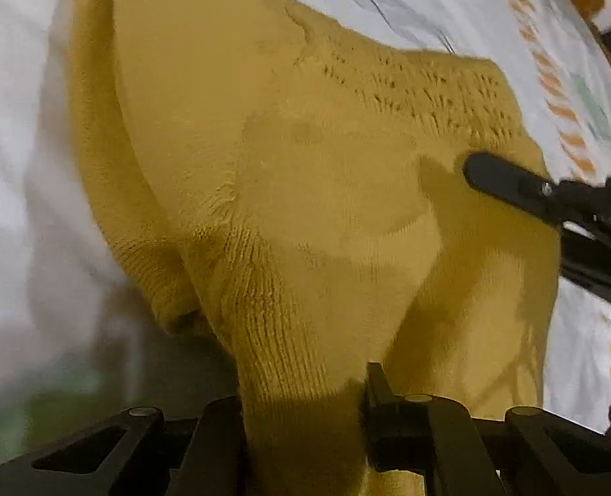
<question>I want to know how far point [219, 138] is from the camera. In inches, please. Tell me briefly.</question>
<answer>Somewhere near 5.7 inches.</answer>
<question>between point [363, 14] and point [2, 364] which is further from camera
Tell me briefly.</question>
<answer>That's point [363, 14].</answer>
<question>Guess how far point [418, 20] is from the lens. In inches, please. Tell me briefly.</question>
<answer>That's 13.4 inches.</answer>
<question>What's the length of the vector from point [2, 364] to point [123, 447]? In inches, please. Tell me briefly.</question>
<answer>About 2.1 inches.</answer>
